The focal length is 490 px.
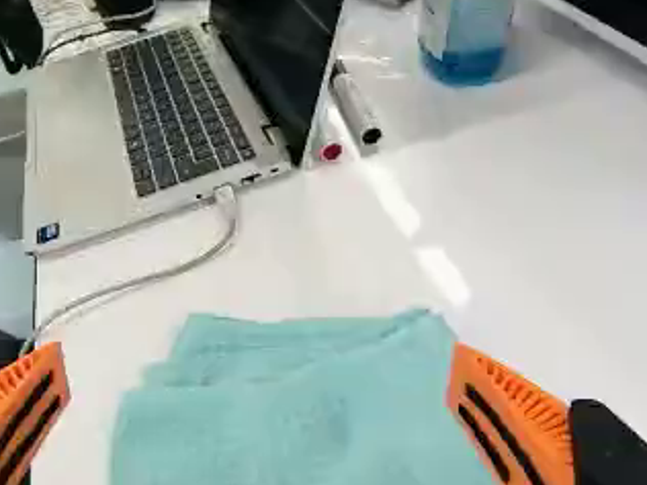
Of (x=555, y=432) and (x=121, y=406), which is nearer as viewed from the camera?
(x=555, y=432)

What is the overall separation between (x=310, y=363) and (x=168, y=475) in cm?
9.2

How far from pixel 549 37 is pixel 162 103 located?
1.230 feet

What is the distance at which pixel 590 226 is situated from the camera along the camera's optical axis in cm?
34.8

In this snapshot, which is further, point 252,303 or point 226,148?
point 226,148

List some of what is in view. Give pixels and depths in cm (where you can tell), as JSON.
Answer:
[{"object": "open laptop", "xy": [170, 113], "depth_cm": 44.9}, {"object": "pale cable", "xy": [158, 275]}]

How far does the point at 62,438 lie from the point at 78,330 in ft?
0.242

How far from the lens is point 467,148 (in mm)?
407

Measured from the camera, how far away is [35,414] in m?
0.147

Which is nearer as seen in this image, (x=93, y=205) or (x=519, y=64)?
(x=93, y=205)

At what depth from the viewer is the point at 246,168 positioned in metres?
0.389

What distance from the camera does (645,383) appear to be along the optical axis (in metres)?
0.277

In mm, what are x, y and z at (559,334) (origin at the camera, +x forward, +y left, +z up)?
(298, -130, -52)

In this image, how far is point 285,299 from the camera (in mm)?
321

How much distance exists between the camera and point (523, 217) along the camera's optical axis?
35.7 centimetres

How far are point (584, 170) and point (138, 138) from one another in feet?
1.174

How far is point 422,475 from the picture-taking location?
0.738 feet

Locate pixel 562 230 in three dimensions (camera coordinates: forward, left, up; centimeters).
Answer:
(34.7, -15.3, 0.8)
